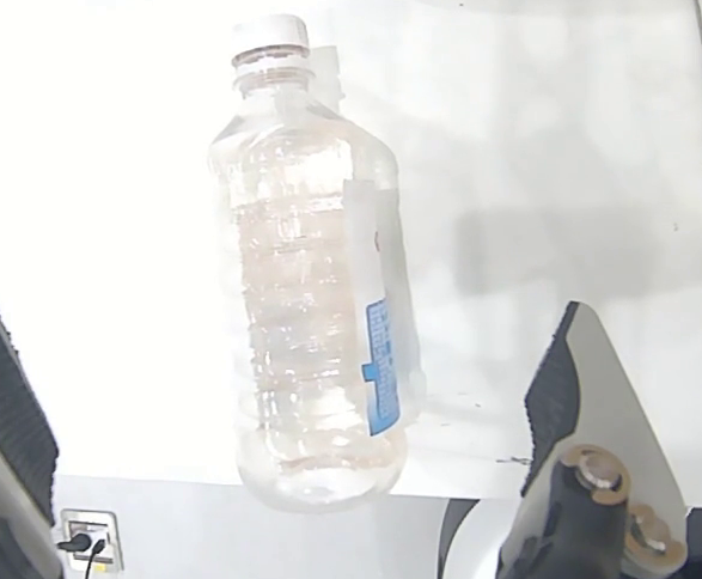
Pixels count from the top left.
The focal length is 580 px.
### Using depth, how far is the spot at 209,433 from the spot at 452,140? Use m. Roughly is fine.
0.17 m.

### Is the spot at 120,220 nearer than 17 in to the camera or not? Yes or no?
Yes.

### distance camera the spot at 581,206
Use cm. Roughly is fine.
23 cm.

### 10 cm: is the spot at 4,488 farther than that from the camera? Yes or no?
No.

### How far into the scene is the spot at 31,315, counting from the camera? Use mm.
275 mm.

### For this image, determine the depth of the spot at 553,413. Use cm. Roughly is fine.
11 cm.

